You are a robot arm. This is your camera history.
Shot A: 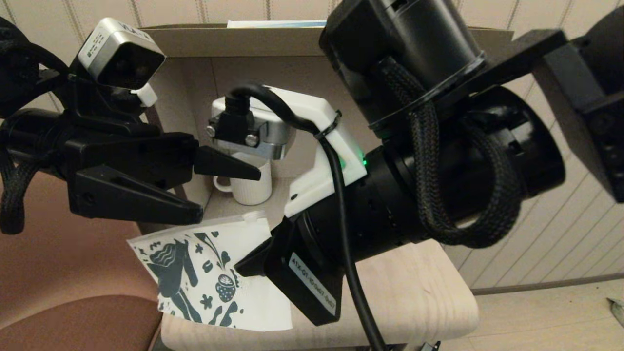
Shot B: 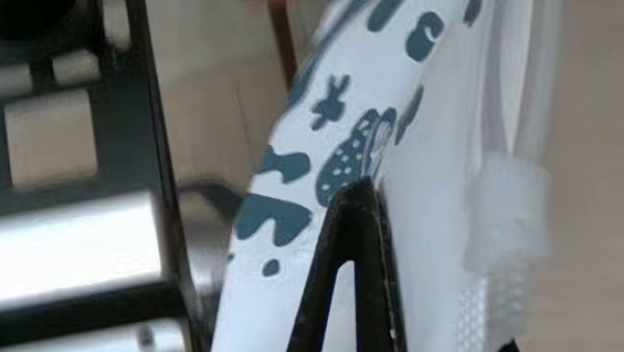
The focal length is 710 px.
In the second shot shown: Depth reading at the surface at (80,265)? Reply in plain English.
Close to 0.458 m.

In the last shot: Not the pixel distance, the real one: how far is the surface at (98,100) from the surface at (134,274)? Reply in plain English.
Roughly 0.126 m in a straight line.

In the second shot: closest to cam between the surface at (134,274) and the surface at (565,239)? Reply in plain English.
The surface at (565,239) is closest.

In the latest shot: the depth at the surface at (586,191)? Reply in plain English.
Close to 0.277 m.

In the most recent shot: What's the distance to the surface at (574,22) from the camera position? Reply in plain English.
0.294 m from the camera.

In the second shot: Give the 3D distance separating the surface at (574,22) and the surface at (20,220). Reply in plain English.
0.362 m or so.

